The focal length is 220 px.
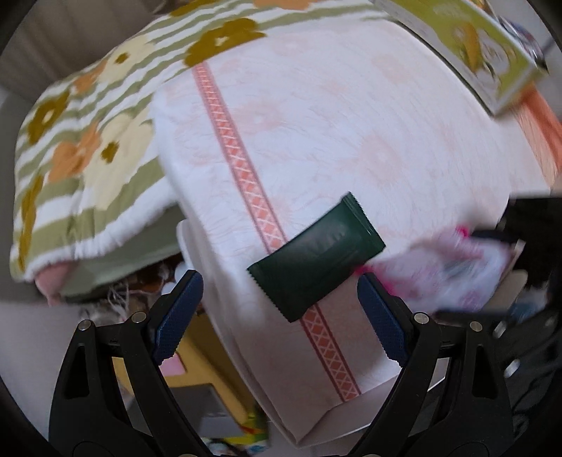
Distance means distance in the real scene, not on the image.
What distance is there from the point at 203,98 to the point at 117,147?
36.7 cm

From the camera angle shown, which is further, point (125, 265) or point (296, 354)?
point (125, 265)

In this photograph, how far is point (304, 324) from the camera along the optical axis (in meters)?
0.148

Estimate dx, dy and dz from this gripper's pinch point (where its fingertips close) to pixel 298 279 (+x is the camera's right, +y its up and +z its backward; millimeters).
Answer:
(12, -11, -21)

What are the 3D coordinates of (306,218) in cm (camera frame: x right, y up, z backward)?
(1.9, -0.2, -16.6)

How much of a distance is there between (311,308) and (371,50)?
309 millimetres

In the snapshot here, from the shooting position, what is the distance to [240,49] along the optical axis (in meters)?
0.222

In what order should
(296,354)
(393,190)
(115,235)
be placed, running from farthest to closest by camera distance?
(115,235) → (393,190) → (296,354)

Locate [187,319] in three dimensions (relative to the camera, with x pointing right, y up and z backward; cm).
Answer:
(-4.5, -5.0, -8.8)

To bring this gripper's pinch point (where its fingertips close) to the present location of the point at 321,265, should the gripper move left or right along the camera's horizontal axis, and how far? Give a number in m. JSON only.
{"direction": "right", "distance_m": 0.029}

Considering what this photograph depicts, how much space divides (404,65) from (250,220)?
0.276 m

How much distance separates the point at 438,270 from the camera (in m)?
0.102

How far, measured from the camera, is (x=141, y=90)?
1.533 ft

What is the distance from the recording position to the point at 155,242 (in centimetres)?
47.9

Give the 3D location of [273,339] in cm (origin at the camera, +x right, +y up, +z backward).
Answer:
(-0.6, -9.5, -14.7)

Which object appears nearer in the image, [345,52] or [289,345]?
[289,345]

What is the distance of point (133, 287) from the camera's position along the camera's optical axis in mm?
739

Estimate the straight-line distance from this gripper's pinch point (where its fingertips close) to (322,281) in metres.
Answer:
0.038

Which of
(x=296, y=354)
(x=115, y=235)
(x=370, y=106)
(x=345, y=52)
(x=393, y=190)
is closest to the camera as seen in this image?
(x=296, y=354)

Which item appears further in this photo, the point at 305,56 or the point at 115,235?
the point at 115,235

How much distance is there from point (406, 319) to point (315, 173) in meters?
0.131

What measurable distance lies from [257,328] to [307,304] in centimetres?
4.3

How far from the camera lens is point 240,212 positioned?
0.171 metres

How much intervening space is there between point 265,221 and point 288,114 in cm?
10.4

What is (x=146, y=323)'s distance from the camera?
0.065 metres

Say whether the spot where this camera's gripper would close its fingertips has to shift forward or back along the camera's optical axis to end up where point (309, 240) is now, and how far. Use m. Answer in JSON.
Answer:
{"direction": "forward", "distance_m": 0.026}

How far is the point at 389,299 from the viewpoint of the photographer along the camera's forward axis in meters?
0.084
